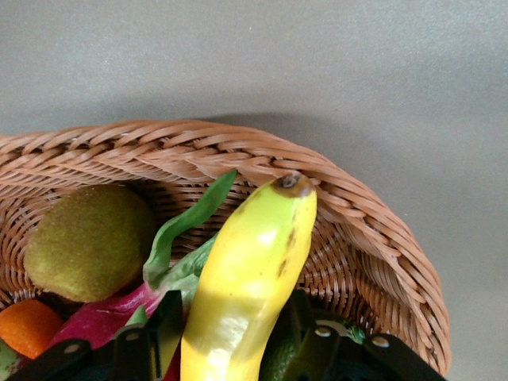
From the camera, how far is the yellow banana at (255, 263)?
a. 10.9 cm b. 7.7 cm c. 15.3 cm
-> a. 10.9 cm
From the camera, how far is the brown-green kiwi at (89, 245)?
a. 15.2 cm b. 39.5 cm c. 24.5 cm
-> a. 15.2 cm
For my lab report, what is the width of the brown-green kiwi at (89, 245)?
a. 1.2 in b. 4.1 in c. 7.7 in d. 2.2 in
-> d. 2.2 in
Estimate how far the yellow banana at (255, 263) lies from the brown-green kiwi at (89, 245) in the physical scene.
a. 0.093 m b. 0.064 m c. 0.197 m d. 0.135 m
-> a. 0.093 m
